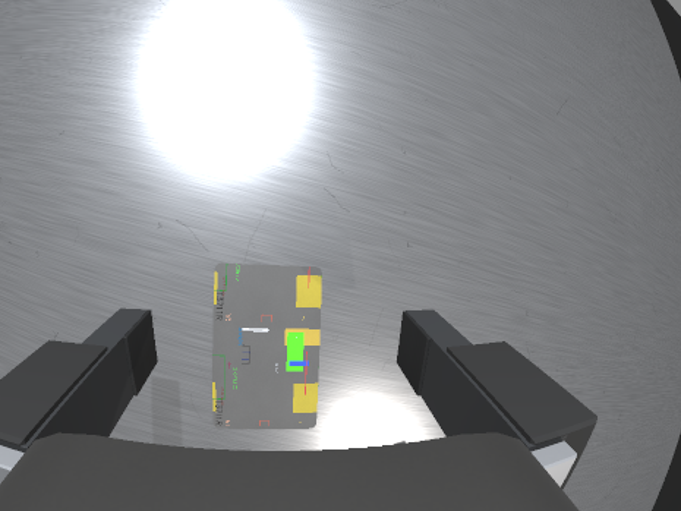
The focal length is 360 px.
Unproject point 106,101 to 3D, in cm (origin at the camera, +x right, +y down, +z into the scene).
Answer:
(-13.0, -8.9, 16.1)

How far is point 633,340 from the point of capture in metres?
0.254

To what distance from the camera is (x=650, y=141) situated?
293 millimetres

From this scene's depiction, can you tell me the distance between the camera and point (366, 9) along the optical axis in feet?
0.684

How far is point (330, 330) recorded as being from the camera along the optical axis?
184mm

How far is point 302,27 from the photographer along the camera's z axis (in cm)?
19.5

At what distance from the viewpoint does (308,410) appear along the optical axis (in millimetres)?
177

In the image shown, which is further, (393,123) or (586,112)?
(586,112)

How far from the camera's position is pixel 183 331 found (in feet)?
0.541

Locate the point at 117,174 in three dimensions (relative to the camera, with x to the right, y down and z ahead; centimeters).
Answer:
(-11.6, -4.3, 16.1)

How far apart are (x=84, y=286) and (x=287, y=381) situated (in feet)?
0.385

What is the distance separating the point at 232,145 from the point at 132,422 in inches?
6.19

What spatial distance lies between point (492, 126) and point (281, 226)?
15.9cm

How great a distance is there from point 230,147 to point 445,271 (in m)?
0.138

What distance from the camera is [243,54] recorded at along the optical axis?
0.184 metres

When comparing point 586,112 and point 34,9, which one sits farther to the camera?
point 586,112

